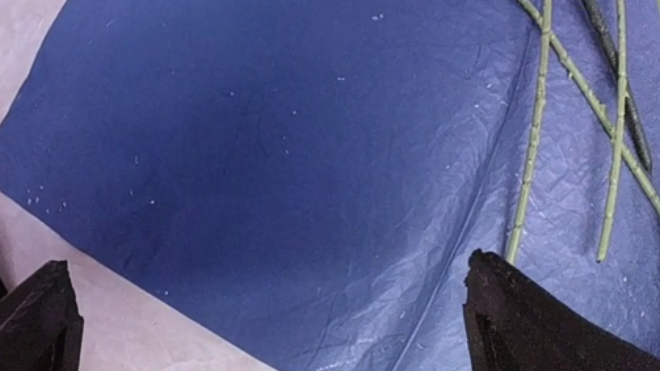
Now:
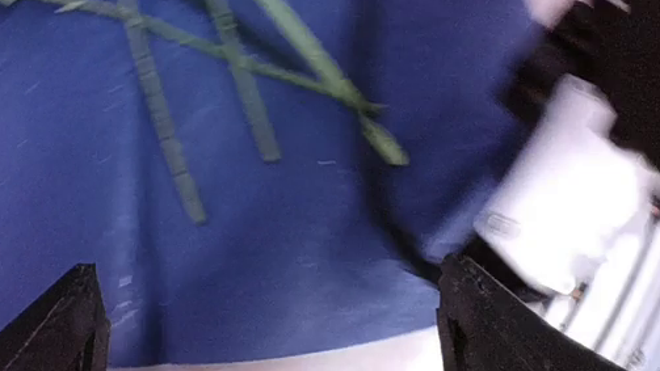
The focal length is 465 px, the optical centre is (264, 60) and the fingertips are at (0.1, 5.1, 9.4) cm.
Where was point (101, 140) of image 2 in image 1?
[447, 139]
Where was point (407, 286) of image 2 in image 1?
out of view
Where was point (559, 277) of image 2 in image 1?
out of view
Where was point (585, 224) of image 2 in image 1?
out of view
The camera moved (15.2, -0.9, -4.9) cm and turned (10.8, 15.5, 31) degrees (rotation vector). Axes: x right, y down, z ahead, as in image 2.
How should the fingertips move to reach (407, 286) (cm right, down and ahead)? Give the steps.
Same point in image 1: out of view, so can't triangulate
Depth ≈ 22.2 cm
Right of the camera ≈ 7.7 cm
Down from the camera ≈ 12.2 cm
Offset = (right, down, depth) - fingertips = (7.7, 12.2, 22.2) - (0.1, 5.1, 9.4) = (7.6, 7.1, 12.8) cm
Would the fingertips close on that exact spot? no
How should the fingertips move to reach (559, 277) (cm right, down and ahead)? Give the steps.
Same point in image 1: out of view, so can't triangulate
Depth ≈ 11.7 cm
Right of the camera ≈ 9.5 cm
Down from the camera ≈ 7.0 cm
Offset = (right, down, depth) - fingertips = (9.5, 7.0, 11.7) - (0.1, 5.1, 9.4) = (9.4, 1.9, 2.3) cm
Would the fingertips close on that exact spot? no
